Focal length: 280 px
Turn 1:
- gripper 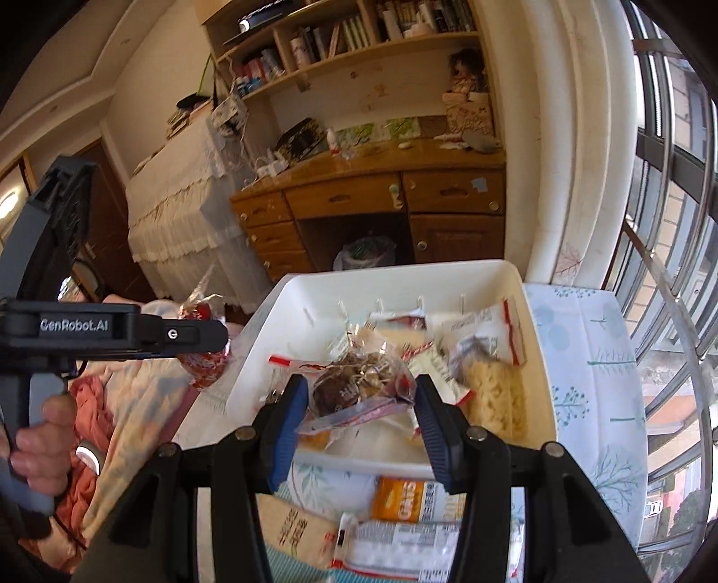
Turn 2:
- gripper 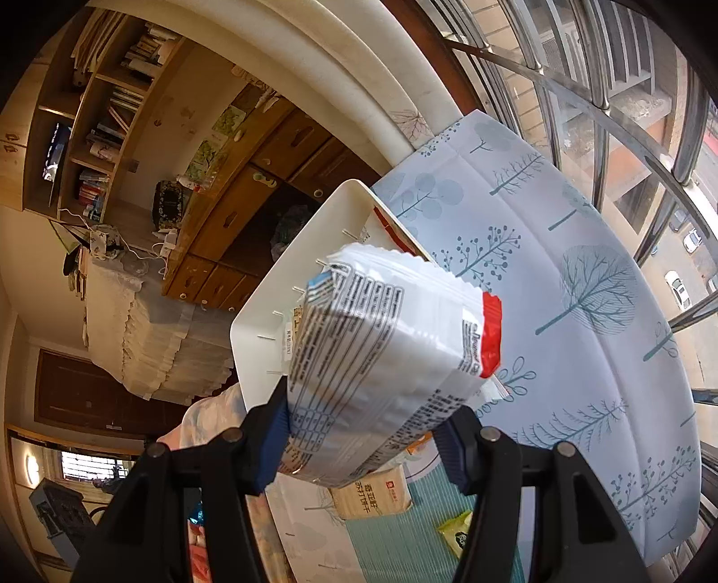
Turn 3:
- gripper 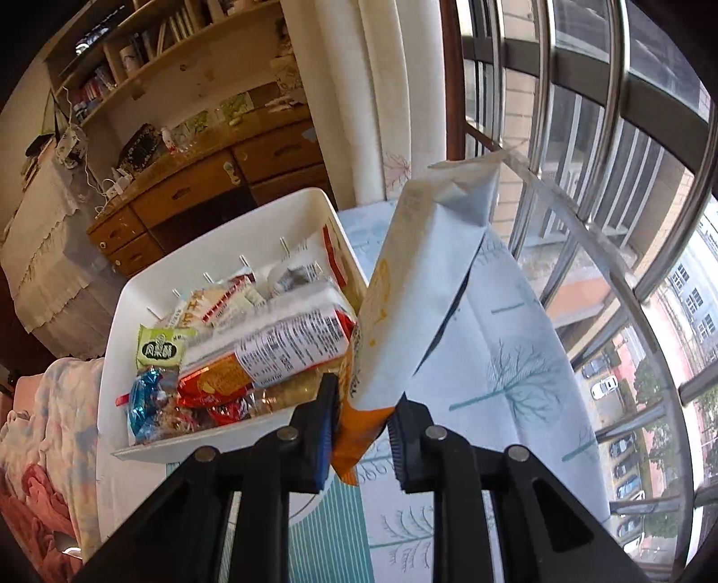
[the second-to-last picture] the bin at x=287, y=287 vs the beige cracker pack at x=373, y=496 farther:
bin
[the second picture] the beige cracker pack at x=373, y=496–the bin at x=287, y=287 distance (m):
0.324
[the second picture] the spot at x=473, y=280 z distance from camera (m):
0.284
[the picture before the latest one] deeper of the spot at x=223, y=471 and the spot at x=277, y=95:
spot at x=277, y=95
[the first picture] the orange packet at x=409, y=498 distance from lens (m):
0.213
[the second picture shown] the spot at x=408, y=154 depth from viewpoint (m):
0.380
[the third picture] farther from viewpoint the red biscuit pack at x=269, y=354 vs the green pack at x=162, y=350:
green pack
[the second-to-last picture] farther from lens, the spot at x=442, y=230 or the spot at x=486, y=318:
spot at x=442, y=230
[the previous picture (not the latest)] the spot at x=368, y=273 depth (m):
0.079
